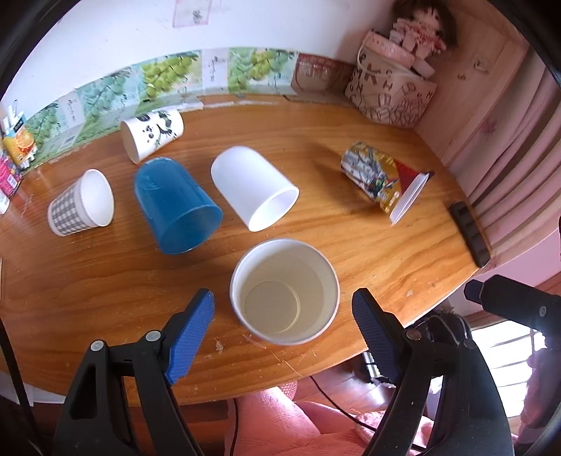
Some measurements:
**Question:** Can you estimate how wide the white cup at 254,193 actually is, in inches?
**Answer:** 2.4

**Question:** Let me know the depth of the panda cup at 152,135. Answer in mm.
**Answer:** 233

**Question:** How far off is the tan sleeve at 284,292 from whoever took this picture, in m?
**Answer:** 0.210

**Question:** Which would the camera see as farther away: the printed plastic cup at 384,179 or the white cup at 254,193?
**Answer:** printed plastic cup

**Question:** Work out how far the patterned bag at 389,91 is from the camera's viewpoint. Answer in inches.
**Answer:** 14.0

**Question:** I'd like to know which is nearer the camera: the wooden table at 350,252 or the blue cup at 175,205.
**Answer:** blue cup

